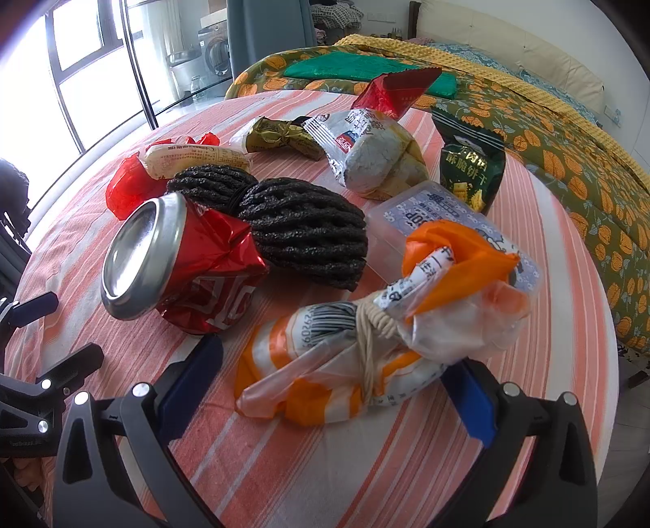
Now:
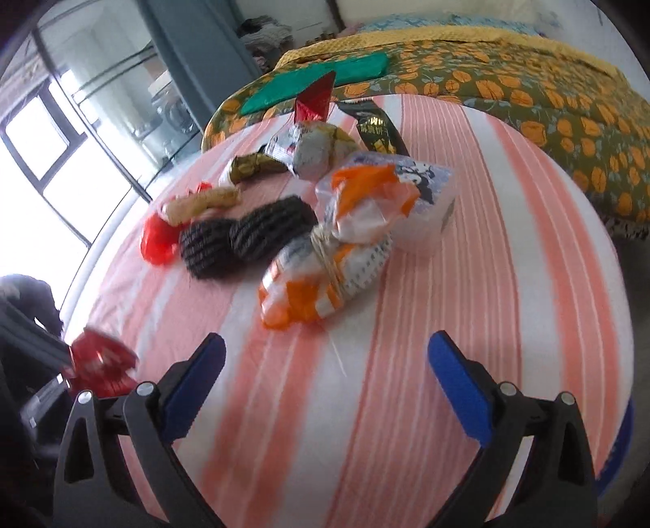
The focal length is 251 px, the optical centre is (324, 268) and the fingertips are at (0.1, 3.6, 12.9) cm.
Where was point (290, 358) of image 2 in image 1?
[263, 444]
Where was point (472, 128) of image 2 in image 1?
[538, 205]
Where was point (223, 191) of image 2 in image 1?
[230, 155]
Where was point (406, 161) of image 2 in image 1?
[493, 231]
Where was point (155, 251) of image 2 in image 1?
[122, 201]
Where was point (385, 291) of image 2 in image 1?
[412, 399]
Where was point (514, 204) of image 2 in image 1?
[563, 318]
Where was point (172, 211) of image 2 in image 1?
[157, 159]
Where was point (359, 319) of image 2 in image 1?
[370, 425]
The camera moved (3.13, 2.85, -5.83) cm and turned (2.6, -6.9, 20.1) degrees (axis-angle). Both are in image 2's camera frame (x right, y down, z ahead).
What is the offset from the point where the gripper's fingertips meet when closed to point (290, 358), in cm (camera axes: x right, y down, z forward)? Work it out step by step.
Same point in image 1: (263, 444)
Lens distortion: too large to triangulate
Estimated depth ≈ 13.9 cm
Right of the camera ≈ -2.0 cm
Down from the camera ≈ 5.2 cm
From the fingertips = (right, down, depth) - fingertips = (-2.0, 5.2, 13.9) - (0.1, 3.6, 12.9) = (-2.1, 1.6, 1.0) cm
Between the fingers? maybe
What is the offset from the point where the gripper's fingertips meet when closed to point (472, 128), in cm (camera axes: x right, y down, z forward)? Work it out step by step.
Same point in image 1: (538, 205)
Lens distortion: too large to triangulate
Estimated depth ≈ 21.0 cm
Right of the camera ≈ 16.4 cm
Down from the camera ≈ -15.5 cm
From the fingertips = (right, down, depth) - fingertips = (16.4, -15.5, 21.0) - (0.1, 3.6, 12.9) = (16.3, -19.1, 8.1) cm
Between the fingers? no
